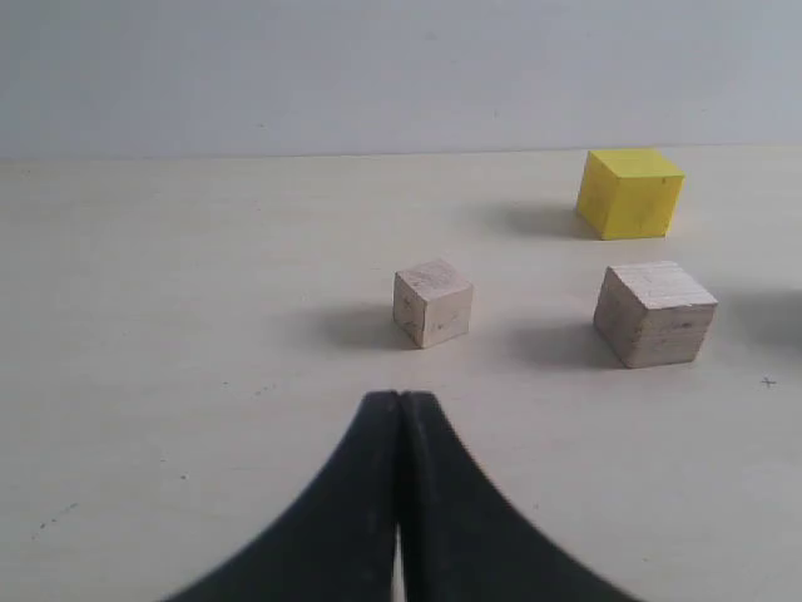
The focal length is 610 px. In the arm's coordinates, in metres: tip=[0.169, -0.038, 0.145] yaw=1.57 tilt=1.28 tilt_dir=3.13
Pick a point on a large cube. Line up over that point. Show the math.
Large cube: pixel (653, 316)
Where the gripper would land: below the picture
Offset right in the picture ≈ 0.160 m
Offset up in the picture ≈ 0.210 m
Picture right, in the arm's axes = (cos(yaw), sin(yaw)) = (cos(1.57), sin(1.57)) = (0.001, 1.000)
Picture up, in the arm's axes = (-sin(yaw), cos(yaw)) = (-1.000, 0.001)
Move = offset right * picture right + offset up * picture up = 0.160 * (0.001, 1.000) + 0.210 * (-1.000, 0.001) = (-0.210, 0.160) m
Target = tip + move = (0.169, -0.038) + (-0.210, 0.160) = (-0.041, 0.122) m
Distance to move = sqrt((-0.210)^2 + 0.160^2) = 0.264 m
Lined up before the move (within 0.02 m)? 0.264 >= 0.02, so no
